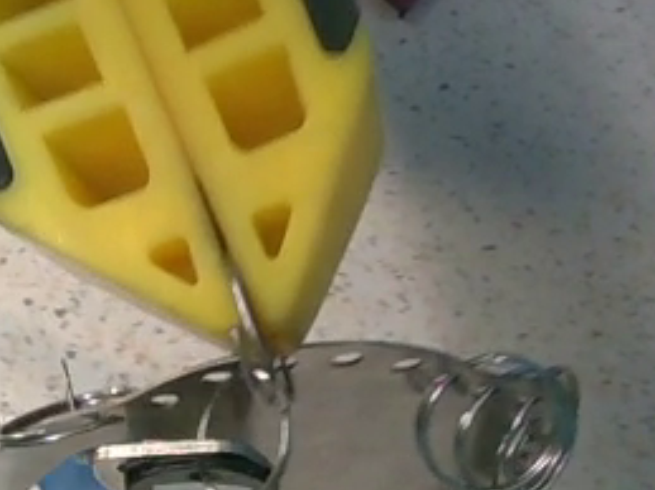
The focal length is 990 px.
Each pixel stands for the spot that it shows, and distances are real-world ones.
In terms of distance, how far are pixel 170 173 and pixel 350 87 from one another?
0.076 ft

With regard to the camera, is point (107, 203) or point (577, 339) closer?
point (107, 203)

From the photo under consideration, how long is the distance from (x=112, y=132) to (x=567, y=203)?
278 millimetres

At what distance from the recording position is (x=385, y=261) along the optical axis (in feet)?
1.170

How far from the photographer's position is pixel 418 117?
0.386 meters

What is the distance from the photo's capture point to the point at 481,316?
347 millimetres

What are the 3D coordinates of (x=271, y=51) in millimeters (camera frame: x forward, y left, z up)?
(114, 7, 23)

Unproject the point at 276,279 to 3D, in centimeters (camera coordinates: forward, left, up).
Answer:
(11.6, 0.6, -0.4)

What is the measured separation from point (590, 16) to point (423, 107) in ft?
0.280

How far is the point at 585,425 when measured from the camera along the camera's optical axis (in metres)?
0.329

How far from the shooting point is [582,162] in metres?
0.378

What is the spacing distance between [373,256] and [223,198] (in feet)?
0.802

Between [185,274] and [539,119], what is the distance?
0.959ft

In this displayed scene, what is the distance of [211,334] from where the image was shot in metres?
0.119

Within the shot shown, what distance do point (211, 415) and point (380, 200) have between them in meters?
0.254

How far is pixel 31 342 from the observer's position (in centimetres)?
33.8

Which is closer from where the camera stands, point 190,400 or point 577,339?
point 190,400

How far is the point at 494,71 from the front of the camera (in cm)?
39.8

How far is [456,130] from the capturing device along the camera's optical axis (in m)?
0.384

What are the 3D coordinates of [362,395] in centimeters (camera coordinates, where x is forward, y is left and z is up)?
(12.3, -0.4, -1.8)
